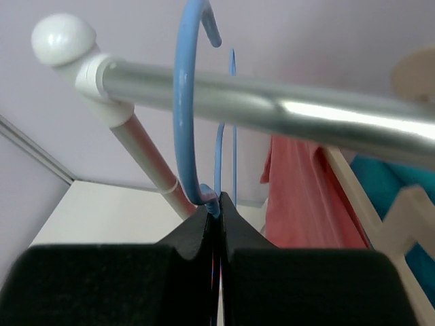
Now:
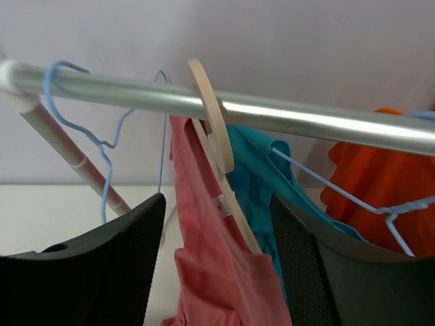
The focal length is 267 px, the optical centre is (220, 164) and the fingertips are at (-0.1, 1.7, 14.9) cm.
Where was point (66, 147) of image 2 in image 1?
[156, 169]
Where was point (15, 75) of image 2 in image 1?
[105, 75]
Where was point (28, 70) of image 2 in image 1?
[123, 69]
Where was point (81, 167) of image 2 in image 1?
[170, 193]
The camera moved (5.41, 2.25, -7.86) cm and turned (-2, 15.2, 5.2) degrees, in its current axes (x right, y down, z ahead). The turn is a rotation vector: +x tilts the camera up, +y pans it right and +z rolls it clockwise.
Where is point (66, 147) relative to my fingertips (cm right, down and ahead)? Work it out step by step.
Match in image 1: (156, 169)
Lens distortion: small
Corrected for the turn = (156, 169) rotated by (2, -15.2, -5.2) degrees = (74, 170)
Shift in y = 170 - 147 = 23 px
Pixels from centre = 170 - 164 = 6 px
Depth = (focal length × move down - pixels from centre × move ahead) / shift = (267 × 2.25 - 6 × (-7.86)) / 23 = (600.75 - (-47.16)) / 23 = 647.91 / 23 = 28.2 cm
Right of the camera ≈ -16.5 cm
Down from the camera ≈ -1.8 cm
From the fingertips = (right, down, depth) - fingertips = (-16.5, -1.8, 28.2) - (-0.1, 1.7, 14.9) = (-16.4, -3.5, 13.3) cm
Would the fingertips close on that exact spot? no
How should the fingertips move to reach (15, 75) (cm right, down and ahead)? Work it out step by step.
Match in image 1: (105, 75)
Lens distortion: small, but there's too little parallax to triangulate reliably
Depth ≈ 19.3 cm
Right of the camera ≈ -15.0 cm
Down from the camera ≈ -6.6 cm
From the fingertips = (right, down, depth) - fingertips = (-15.0, -6.6, 19.3) - (-0.1, 1.7, 14.9) = (-14.9, -8.3, 4.4) cm
Would the fingertips close on that exact spot? no
